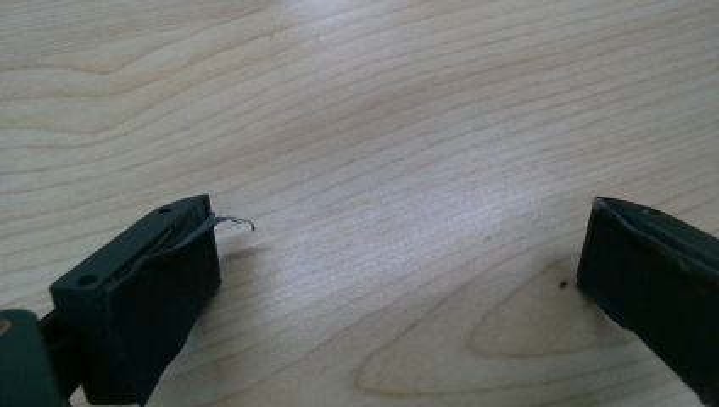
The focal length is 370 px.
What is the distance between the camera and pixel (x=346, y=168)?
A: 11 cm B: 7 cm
A
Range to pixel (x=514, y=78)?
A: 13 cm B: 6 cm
A
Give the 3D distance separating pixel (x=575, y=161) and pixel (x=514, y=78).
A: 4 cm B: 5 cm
A
